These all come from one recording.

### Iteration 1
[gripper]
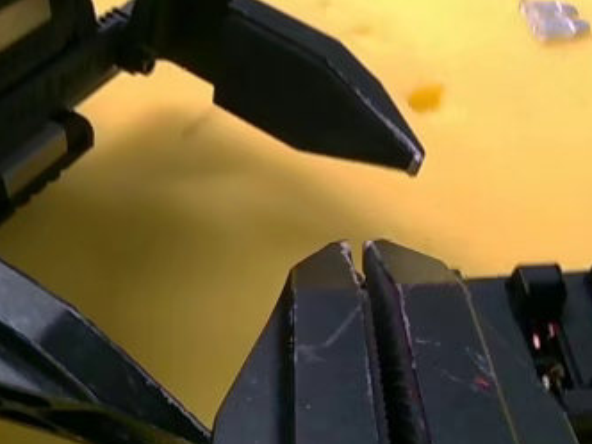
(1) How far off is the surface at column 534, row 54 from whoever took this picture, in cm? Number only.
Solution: 22.2
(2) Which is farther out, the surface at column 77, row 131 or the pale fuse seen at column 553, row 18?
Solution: pale fuse seen at column 553, row 18

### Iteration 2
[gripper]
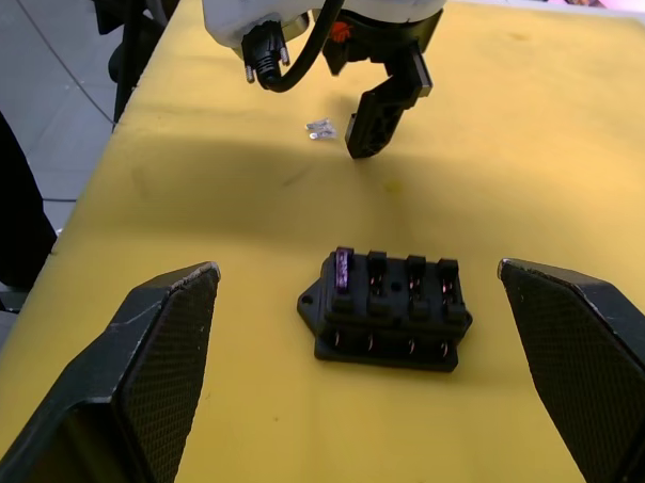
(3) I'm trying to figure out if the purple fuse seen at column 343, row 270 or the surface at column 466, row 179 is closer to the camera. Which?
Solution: purple fuse seen at column 343, row 270
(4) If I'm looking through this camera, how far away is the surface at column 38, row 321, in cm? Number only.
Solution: 18.5

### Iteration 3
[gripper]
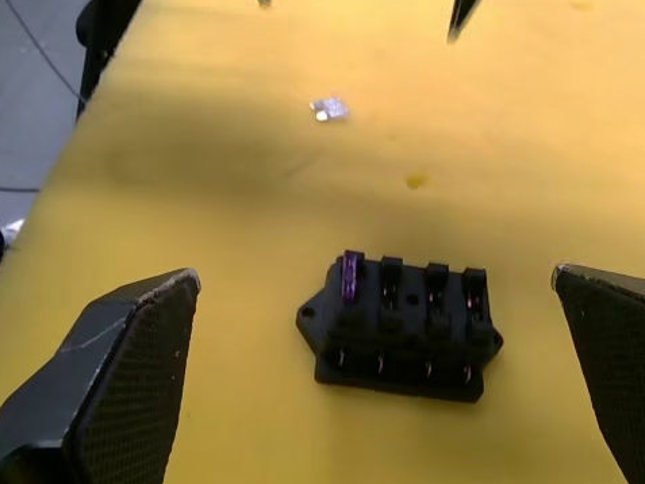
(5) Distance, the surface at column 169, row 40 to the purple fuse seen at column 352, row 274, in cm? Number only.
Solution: 23.6
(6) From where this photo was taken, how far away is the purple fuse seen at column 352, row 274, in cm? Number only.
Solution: 18.9

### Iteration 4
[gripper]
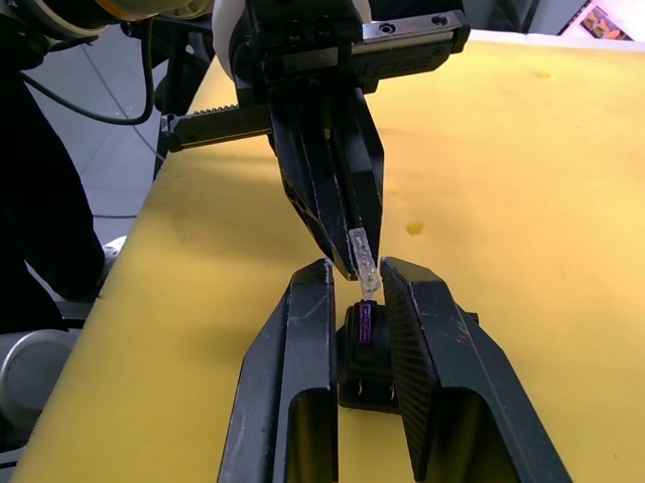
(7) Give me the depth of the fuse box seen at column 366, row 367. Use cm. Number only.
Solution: 16.8
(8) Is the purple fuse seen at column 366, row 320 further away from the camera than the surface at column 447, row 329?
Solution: yes
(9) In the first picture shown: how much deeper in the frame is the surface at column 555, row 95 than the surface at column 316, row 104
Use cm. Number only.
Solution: 5.1
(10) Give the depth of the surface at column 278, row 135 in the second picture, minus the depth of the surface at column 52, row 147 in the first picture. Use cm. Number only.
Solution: 12.8
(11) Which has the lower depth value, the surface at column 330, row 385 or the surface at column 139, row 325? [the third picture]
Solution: surface at column 139, row 325
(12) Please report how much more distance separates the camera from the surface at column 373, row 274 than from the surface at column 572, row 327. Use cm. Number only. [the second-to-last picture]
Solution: 10.1
